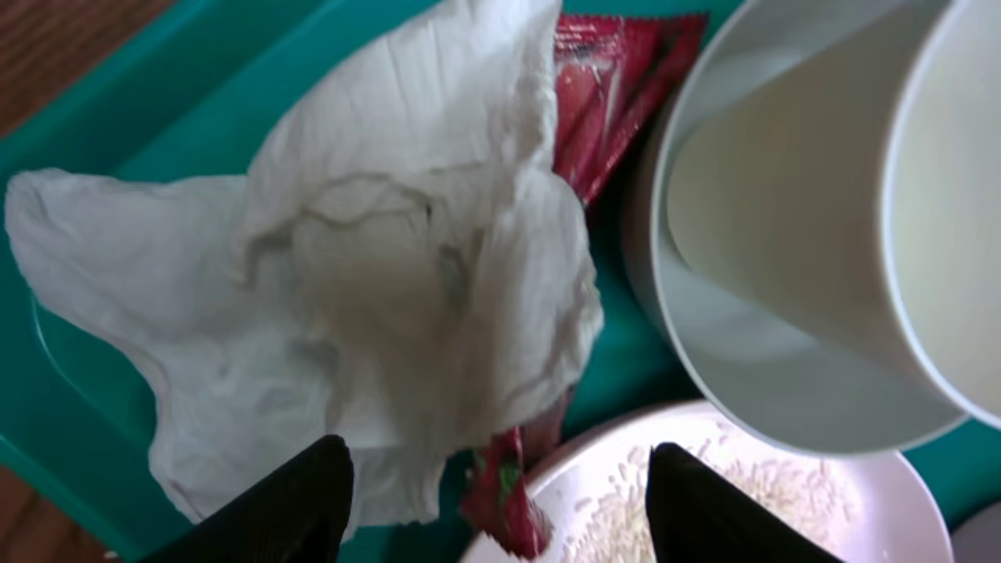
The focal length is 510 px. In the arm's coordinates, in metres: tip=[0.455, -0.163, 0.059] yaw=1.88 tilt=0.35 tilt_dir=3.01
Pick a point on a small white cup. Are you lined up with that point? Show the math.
Small white cup: at (835, 186)
Where the gripper would land: (490, 441)
Offset right in the picture: about 0.049 m
Offset up in the picture: about 0.052 m
Picture right, in the arm's axes = (cos(yaw), sin(yaw)) = (cos(1.88), sin(1.88)) = (-0.304, 0.953)
Picture up, in the arm's axes = (-sin(yaw), cos(yaw)) = (-0.953, -0.304)
Move = offset right * picture right + offset up * picture up = 0.049 * (-0.304, 0.953) + 0.052 * (-0.953, -0.304) = (-0.064, 0.031) m
New position = tip + move = (0.455, -0.163) + (-0.064, 0.031) = (0.391, -0.132) m
Distance to move = sqrt((-0.064)^2 + 0.031^2) = 0.071 m
Lined up (within 0.02 m)? 0.071 >= 0.02, so no
